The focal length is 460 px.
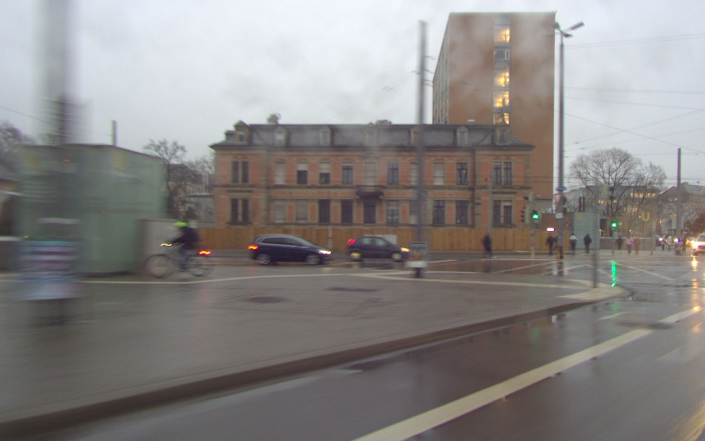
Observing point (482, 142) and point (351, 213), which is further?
point (351, 213)

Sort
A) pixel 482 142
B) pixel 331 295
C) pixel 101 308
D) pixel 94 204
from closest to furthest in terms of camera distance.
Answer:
pixel 101 308, pixel 331 295, pixel 94 204, pixel 482 142

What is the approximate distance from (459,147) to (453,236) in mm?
11102

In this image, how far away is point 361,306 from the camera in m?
9.03

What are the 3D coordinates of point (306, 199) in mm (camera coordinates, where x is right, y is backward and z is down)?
(-5213, -53033, -2292)

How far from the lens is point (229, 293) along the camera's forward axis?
10.5 m

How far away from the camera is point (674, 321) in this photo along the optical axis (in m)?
8.05

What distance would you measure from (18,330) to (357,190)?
44789mm

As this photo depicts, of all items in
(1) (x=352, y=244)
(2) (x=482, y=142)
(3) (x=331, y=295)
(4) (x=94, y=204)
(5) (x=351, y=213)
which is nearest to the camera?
(3) (x=331, y=295)

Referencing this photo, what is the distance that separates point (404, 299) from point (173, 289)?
18.4 feet

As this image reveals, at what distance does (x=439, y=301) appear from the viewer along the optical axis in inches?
391

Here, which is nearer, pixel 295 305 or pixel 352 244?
pixel 295 305

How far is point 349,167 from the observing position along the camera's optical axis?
173 ft

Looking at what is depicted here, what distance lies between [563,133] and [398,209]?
25.4 m

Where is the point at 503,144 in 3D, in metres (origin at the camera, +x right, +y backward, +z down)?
(16.42, -49.52, -7.96)

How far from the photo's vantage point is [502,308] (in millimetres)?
8927

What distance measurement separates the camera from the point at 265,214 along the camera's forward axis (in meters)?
52.4

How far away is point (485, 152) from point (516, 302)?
42.6 meters

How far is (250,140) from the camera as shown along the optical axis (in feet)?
175

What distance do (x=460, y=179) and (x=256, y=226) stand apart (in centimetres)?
2553

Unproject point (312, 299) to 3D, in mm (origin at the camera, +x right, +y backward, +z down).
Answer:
(-851, -9792, 1608)

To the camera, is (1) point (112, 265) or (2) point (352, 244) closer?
(1) point (112, 265)

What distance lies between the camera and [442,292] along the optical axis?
450 inches
